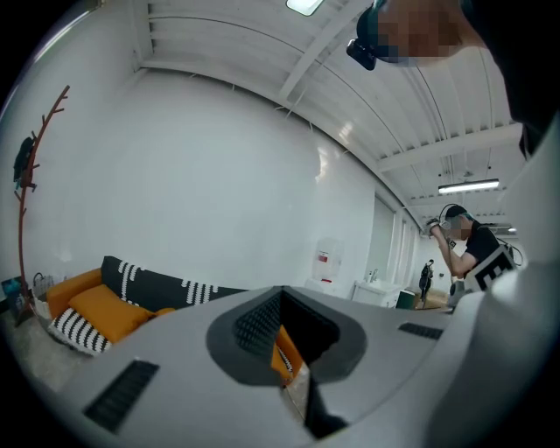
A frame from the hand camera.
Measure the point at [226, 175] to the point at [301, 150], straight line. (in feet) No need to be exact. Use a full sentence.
Measured in 3D, the distance from the point at [226, 175] to the point at [301, 150] is 3 ft.
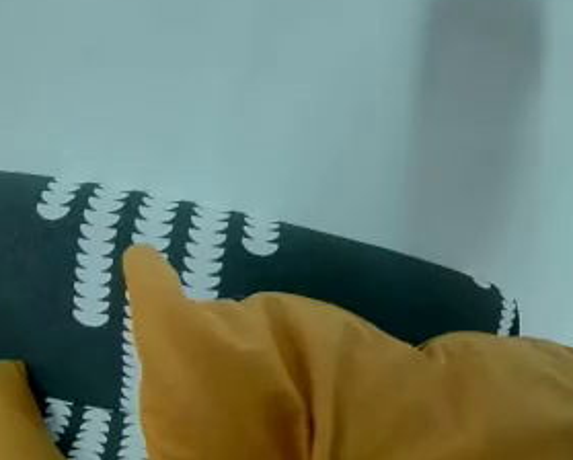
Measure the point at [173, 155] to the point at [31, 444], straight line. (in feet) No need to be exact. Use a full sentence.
Measured in 3D, the distance from the point at [173, 155] to the point at [31, 444] is 1 ft.
